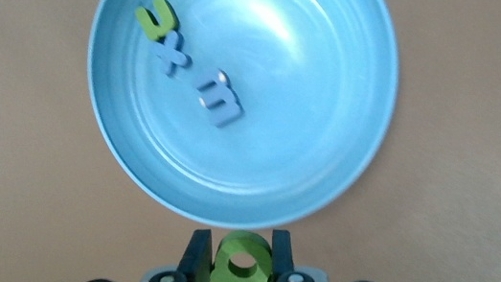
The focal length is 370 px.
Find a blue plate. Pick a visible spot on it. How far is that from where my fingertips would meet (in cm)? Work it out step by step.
Where the fingertips would meet: pixel (240, 265), depth: about 16.4 cm
Blue plate: pixel (278, 8), depth: about 24.3 cm
Ahead = object depth - fingertip depth = 24.3 - 16.4 = 7.9 cm
Right of the fingertips: about 2.0 cm
Down from the fingertips: about -13.9 cm
Distance = sqrt(ahead^2 + right^2 + down^2) = sqrt(7.9^2 + 2.0^2 + (-13.9)^2) = 16.1 cm
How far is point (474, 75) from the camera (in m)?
0.230
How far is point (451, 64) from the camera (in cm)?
23.1
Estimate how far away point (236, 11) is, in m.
0.248
